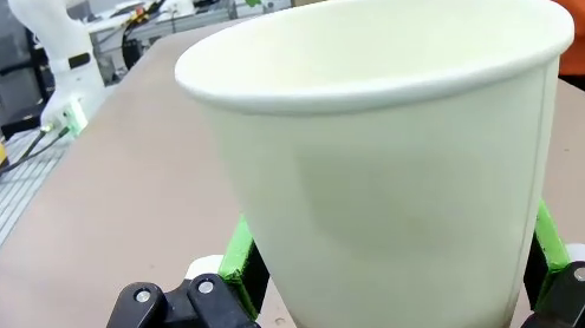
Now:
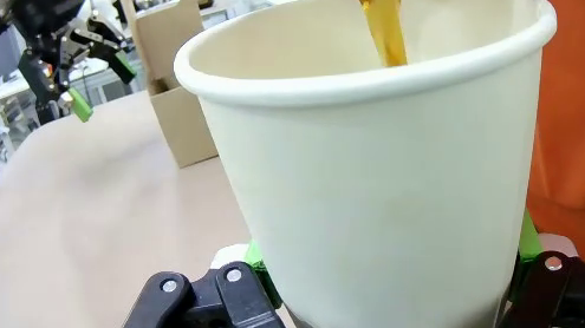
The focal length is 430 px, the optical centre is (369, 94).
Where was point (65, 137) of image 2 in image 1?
[198, 38]
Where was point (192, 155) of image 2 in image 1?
hidden
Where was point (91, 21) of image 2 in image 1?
out of view
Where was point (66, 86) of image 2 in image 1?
out of view
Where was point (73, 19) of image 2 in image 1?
out of view
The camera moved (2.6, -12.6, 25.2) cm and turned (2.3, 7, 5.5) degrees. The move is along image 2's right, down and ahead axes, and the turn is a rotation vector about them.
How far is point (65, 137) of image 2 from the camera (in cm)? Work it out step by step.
In image 1: (198, 38)
Lens distortion: too large to triangulate
Estimated depth: about 62.8 cm
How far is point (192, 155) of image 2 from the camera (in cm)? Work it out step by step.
In image 1: hidden, so can't triangulate
Estimated depth: about 46.0 cm
